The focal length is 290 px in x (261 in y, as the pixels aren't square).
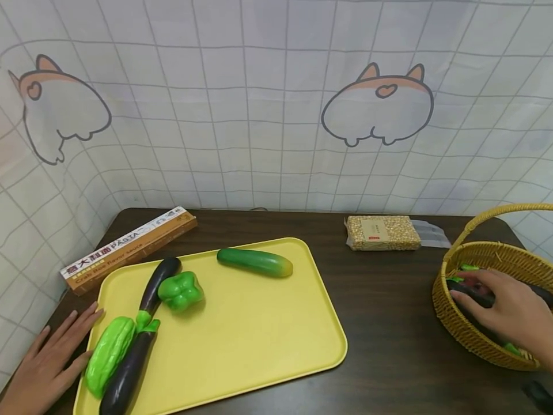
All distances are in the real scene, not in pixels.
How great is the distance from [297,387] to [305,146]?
489 mm

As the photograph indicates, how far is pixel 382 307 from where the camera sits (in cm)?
54.6

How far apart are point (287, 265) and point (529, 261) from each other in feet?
1.603

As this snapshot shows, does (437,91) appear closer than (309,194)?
Yes

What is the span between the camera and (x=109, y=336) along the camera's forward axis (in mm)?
484

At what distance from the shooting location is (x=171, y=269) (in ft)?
1.966

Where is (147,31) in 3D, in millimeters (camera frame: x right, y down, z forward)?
(-199, -301, 454)

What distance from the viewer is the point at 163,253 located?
65.5 centimetres

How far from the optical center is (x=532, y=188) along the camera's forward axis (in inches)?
25.13

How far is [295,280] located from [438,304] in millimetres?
280

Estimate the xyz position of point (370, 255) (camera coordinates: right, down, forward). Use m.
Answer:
(0.222, 0.125, 0.663)

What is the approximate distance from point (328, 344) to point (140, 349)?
315mm

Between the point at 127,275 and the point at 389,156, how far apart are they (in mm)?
613

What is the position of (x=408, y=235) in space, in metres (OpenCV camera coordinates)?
(0.305, 0.072, 0.646)

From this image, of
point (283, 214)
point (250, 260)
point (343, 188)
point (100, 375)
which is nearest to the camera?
point (100, 375)

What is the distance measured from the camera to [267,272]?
601mm

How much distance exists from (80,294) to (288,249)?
42.7 cm

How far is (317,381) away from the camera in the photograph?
462mm

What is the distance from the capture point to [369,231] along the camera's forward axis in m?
0.652

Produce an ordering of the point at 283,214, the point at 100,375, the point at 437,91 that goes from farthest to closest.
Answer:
1. the point at 283,214
2. the point at 437,91
3. the point at 100,375

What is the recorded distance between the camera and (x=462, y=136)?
56.4 centimetres

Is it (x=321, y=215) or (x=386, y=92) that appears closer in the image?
(x=386, y=92)

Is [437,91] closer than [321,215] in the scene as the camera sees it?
Yes
